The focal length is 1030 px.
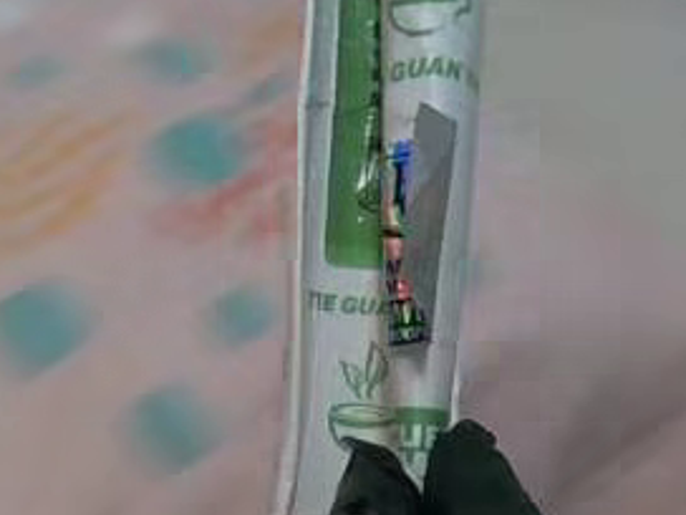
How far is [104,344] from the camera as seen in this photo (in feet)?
0.916

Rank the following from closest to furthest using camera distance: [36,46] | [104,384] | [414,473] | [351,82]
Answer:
[414,473]
[351,82]
[104,384]
[36,46]

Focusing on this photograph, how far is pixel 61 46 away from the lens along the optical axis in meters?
0.349

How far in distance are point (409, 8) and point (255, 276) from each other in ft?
0.535

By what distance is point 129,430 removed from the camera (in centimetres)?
26.2

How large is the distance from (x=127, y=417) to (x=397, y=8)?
16.6 cm

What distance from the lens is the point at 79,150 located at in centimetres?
32.1

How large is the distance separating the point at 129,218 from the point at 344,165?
180 mm

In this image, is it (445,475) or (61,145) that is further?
(61,145)

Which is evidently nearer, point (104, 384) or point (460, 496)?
point (460, 496)

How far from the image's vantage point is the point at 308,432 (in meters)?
0.128

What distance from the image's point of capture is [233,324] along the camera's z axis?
275 mm

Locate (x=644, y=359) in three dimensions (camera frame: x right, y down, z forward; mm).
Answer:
(84, 29, 289)

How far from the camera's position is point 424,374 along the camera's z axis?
11.6cm

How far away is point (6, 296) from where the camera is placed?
29.5 centimetres

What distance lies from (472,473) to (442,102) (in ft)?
0.154

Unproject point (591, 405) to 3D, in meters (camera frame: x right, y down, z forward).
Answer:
(0.068, 0.041, 0.282)

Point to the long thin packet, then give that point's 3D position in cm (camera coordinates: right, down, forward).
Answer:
[389,155], at (0.6, -1.2, 12.5)
